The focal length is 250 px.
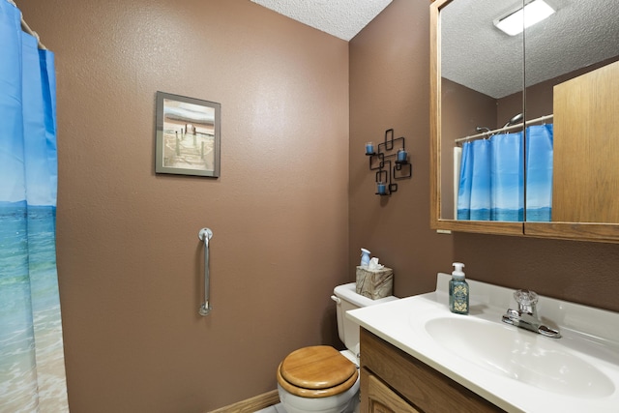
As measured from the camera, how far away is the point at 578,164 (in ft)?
2.38

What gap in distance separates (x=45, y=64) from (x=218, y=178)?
793 mm

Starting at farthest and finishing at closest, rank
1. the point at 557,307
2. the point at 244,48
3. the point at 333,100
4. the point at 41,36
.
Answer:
the point at 333,100
the point at 244,48
the point at 41,36
the point at 557,307

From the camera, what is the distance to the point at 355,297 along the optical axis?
1.41 metres

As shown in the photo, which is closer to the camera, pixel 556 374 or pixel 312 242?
pixel 556 374

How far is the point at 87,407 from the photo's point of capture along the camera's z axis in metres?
1.17

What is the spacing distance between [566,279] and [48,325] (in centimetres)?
183

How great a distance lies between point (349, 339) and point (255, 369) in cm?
62

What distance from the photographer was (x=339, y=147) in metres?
1.85

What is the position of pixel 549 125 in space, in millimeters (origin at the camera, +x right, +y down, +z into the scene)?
(751, -254, 782)

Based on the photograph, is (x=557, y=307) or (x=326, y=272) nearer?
(x=557, y=307)

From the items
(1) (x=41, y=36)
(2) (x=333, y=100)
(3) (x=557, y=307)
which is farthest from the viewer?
(2) (x=333, y=100)

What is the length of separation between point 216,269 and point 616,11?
179 centimetres

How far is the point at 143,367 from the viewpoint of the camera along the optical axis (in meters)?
1.27

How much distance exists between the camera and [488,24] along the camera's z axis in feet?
3.19

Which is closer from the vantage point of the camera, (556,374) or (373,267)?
(556,374)

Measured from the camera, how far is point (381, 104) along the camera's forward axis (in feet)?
5.16

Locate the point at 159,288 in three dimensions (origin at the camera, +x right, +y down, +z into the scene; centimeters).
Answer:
(-78, 43, 131)

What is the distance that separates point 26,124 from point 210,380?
144 cm

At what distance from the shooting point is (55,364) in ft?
3.10

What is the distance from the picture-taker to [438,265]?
122cm

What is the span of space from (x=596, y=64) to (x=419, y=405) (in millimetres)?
1075

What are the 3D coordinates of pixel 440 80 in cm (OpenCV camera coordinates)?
(58, -55, 110)
